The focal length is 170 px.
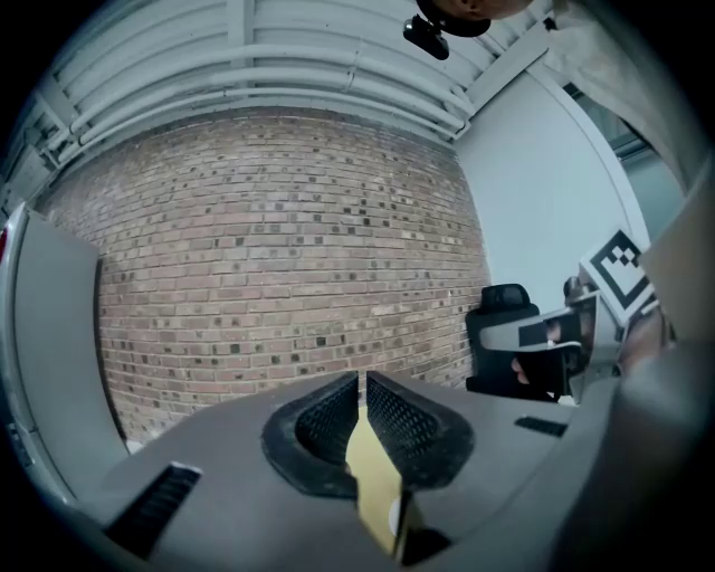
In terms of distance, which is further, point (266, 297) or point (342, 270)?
point (342, 270)

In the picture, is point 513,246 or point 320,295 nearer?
point 320,295

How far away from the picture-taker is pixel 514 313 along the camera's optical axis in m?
0.860

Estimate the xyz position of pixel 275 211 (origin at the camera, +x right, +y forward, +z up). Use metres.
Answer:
(-0.415, 0.727, 0.365)

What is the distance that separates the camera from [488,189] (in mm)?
1103

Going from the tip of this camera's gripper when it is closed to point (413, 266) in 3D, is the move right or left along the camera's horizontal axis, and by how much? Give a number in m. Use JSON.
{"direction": "right", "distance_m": 0.297}

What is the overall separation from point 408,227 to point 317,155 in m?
0.698

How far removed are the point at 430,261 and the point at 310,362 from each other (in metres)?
0.866

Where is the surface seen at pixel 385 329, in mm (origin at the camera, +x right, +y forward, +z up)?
(128, 833, -216)

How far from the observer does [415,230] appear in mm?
974

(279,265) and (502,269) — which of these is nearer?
(279,265)

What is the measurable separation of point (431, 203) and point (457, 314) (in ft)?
2.552

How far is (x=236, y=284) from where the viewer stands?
25.08 inches

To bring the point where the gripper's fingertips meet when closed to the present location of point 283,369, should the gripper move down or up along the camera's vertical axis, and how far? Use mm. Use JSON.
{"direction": "down", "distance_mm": 310}

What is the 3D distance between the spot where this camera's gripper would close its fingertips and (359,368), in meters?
0.736

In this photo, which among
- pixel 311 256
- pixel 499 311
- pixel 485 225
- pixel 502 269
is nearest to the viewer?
pixel 311 256

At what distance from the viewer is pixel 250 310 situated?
2.119 ft

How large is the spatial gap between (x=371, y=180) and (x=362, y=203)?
0.654 feet

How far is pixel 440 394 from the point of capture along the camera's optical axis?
0.071m

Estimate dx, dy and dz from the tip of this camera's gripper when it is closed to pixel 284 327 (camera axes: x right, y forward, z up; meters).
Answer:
(-0.340, 0.573, -0.127)

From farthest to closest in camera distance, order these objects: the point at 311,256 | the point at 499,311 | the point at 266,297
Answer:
the point at 499,311 > the point at 311,256 > the point at 266,297

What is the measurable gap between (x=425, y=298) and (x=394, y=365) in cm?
41.0

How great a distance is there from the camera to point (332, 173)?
850 millimetres

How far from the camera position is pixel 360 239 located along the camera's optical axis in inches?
33.45

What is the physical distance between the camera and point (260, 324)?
653 millimetres

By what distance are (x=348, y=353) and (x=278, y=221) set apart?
0.709 meters

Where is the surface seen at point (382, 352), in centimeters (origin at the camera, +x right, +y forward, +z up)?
(11.0, 81.1, -33.3)
